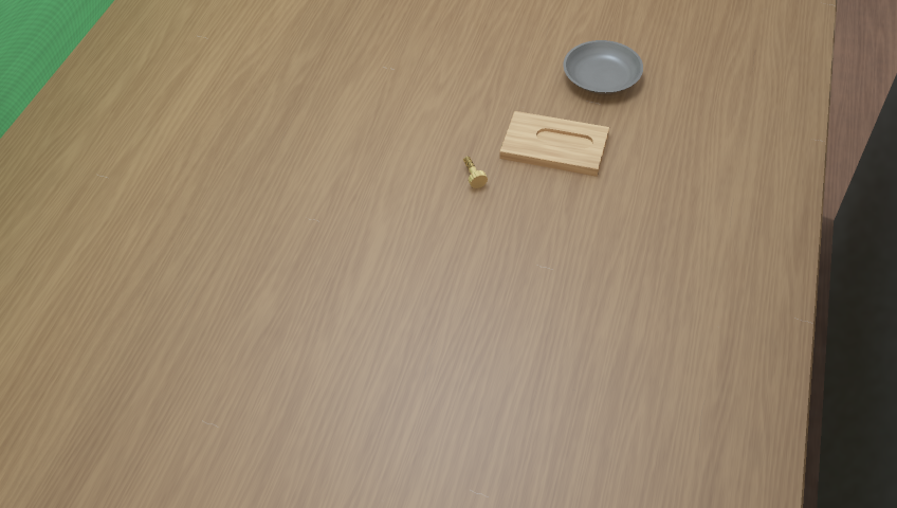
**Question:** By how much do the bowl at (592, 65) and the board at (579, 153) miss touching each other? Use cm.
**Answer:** 5

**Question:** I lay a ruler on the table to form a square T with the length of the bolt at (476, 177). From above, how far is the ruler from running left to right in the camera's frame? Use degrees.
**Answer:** 18

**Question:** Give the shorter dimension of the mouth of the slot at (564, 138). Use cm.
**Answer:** 2

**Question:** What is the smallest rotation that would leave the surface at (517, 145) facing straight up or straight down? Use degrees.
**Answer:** 0

